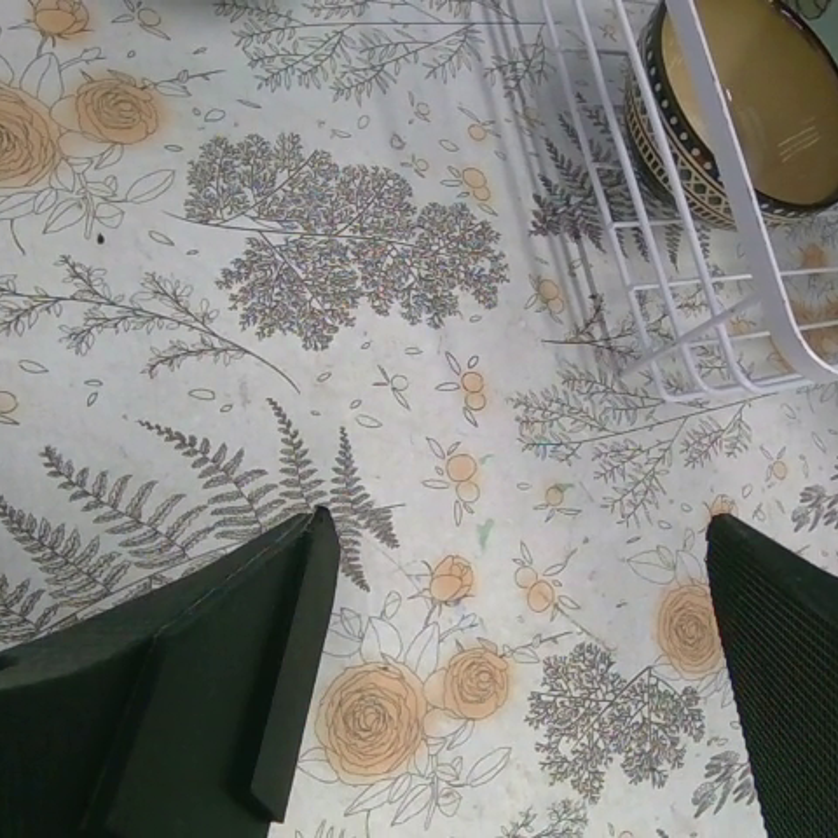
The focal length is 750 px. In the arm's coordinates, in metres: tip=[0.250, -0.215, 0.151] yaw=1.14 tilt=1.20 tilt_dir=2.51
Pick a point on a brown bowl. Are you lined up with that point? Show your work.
Brown bowl: pixel (793, 112)
Going straight down, the gripper lands at: (340, 575)
Gap right in the image: about 0.173 m
Gap up in the image: about 0.208 m
Image right, in the arm's axes = (cos(yaw), sin(yaw)) = (cos(1.14), sin(1.14)) = (0.418, 0.909)
Image up, in the arm's axes = (-sin(yaw), cos(yaw)) = (-0.909, 0.418)
Move = gap right * image right + gap up * image up = 0.173 * (0.418, 0.909) + 0.208 * (-0.909, 0.418) = (-0.117, 0.244) m
Goal = tip + move = (0.250, -0.215) + (-0.117, 0.244) = (0.133, 0.029) m
Length of the move = sqrt((-0.117)^2 + 0.244^2) = 0.271 m
Lined up (within 0.02 m)? 0.271 >= 0.02, so no
